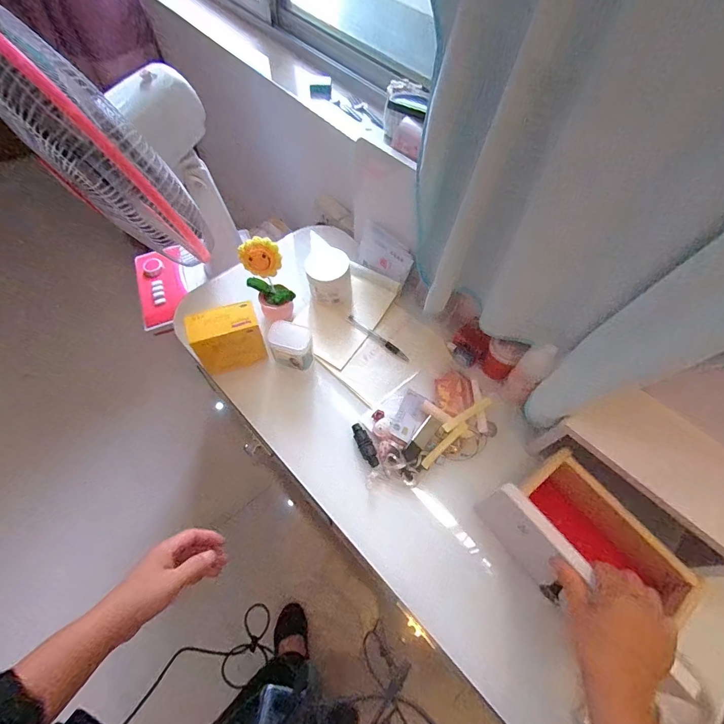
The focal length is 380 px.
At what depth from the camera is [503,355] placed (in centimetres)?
59.3

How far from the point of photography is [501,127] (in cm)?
37.9

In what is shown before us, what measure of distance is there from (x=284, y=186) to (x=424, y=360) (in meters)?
0.80

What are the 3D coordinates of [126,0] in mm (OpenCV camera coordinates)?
(-659, -1013, 1058)

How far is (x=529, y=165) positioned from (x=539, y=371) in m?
0.27

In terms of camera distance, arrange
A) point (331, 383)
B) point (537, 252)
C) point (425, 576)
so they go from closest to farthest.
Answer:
point (537, 252)
point (425, 576)
point (331, 383)

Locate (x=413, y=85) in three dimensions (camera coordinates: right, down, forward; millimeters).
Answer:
(88, -469, 642)

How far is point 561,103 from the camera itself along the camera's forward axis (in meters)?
0.35

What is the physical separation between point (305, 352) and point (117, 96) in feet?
1.60

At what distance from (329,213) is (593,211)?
22.62 inches

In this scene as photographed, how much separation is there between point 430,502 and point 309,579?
825 millimetres

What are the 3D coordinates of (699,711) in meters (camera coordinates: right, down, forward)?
(0.364, 0.376, 0.407)

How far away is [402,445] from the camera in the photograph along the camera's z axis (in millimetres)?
558

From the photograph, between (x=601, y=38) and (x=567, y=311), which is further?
(x=567, y=311)

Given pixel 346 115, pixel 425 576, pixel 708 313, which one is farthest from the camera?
pixel 346 115

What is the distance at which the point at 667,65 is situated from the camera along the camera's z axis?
296mm

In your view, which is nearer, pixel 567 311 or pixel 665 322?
pixel 665 322

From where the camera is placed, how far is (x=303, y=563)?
1.20 meters

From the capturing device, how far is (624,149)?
1.127 ft

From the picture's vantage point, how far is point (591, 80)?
32.8cm

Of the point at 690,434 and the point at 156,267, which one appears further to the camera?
the point at 156,267

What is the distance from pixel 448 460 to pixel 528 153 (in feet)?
1.34

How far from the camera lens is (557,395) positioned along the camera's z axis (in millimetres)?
502
